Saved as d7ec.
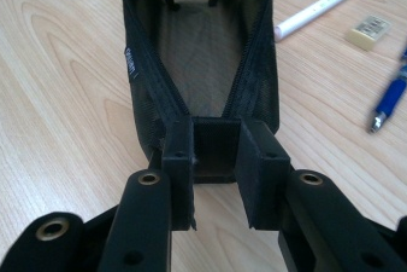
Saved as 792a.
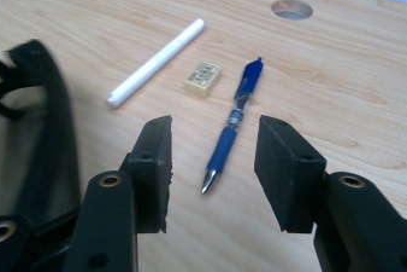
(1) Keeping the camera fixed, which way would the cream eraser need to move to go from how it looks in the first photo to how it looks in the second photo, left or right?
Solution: Left
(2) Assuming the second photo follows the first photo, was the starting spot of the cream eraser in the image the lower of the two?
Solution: No
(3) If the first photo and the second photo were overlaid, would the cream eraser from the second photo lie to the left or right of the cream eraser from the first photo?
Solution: Left
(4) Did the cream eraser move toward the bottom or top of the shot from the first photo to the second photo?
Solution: Bottom
